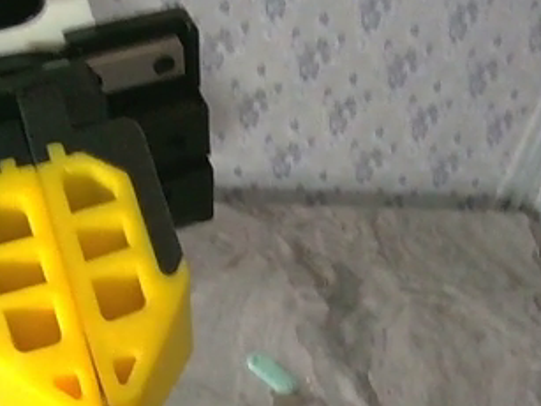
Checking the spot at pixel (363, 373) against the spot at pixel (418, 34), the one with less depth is the spot at pixel (363, 373).
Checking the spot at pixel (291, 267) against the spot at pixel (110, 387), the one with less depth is the spot at pixel (110, 387).
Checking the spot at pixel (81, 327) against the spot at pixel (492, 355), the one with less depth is the spot at pixel (81, 327).
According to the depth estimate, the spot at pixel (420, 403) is 58.4 centimetres from the camera.
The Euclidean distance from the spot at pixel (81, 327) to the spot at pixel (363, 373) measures 49.0 centimetres.
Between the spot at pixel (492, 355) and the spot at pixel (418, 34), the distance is 37.8 centimetres.
